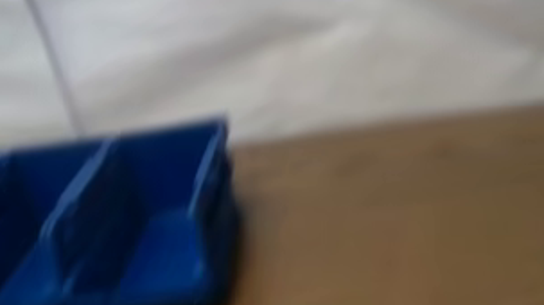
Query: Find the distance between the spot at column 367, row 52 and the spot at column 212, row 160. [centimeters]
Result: It comes to 22 cm.
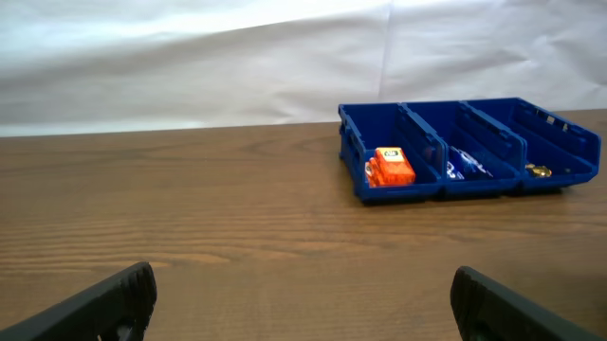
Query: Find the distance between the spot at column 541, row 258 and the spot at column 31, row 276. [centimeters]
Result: It comes to 52 cm.
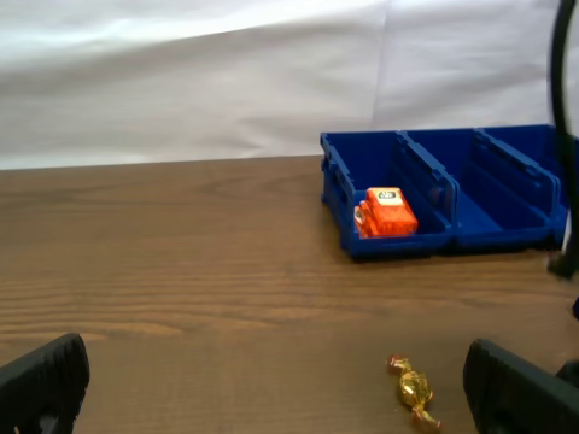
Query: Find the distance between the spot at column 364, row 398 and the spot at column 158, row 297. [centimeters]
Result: It comes to 19 cm.
